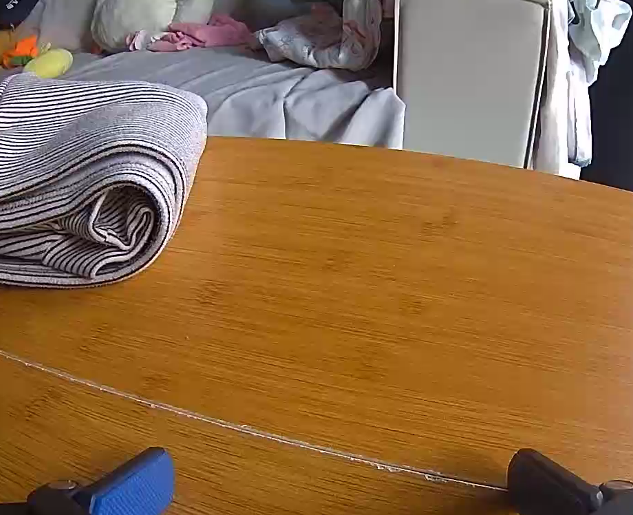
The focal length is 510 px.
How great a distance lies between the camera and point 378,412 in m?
0.168

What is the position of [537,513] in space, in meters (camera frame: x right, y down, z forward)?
(0.053, 0.060, 0.105)

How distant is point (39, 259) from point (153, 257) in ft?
0.216

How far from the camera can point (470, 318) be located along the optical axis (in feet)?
0.685

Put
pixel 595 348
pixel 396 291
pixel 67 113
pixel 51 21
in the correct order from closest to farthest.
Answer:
pixel 595 348 < pixel 396 291 < pixel 67 113 < pixel 51 21

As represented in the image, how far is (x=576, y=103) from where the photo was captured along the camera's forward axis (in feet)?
3.158

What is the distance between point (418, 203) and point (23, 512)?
0.860 feet

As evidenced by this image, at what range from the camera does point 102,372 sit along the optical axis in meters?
0.188

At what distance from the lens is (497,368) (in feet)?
0.602

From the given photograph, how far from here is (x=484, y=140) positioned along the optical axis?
0.794 m

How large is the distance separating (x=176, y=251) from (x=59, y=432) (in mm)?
120

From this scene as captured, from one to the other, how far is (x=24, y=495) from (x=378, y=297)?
16.3cm

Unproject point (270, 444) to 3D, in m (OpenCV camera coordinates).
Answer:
(-0.015, 0.060, 0.158)

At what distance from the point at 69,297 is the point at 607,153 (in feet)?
4.268

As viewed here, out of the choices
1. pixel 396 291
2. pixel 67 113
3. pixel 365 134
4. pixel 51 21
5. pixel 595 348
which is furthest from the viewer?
pixel 51 21

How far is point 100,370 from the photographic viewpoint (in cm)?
18.9

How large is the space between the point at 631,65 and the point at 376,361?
123.9cm

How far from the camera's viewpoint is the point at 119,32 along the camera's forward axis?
1.403 m

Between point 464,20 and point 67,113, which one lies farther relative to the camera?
point 464,20

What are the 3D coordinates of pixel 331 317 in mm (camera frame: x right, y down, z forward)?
(6, 25, 213)

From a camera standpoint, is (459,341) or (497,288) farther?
(497,288)

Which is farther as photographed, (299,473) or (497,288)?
(497,288)

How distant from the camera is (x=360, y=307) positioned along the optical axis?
0.217 metres
